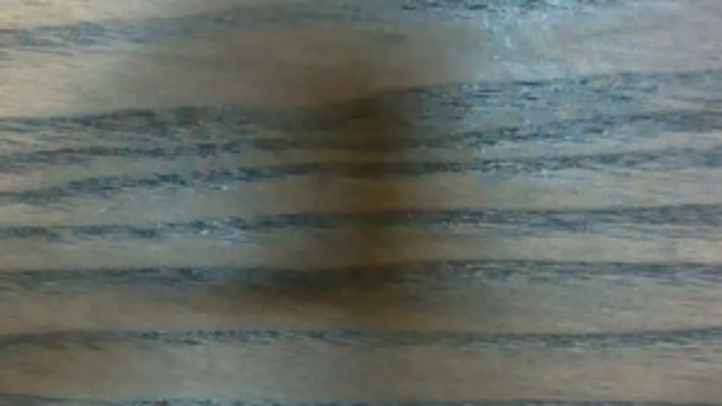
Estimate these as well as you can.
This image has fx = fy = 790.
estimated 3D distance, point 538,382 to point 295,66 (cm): 5.4
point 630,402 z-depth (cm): 11.2
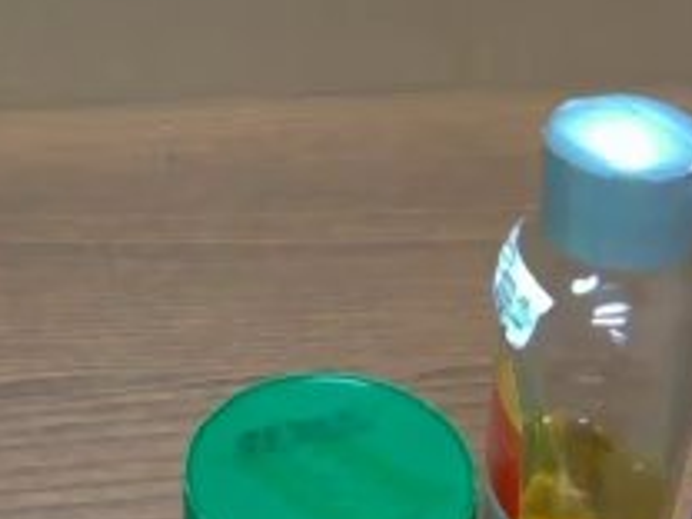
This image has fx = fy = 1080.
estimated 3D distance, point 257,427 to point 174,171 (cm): 31.0
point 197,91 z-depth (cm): 62.2
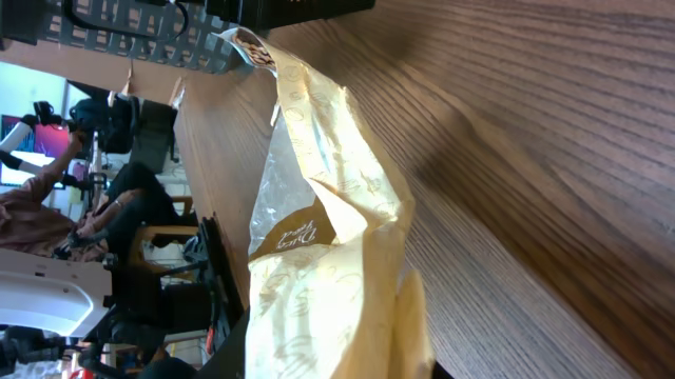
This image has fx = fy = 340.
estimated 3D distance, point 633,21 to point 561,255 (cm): 12.4
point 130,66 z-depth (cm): 74.8
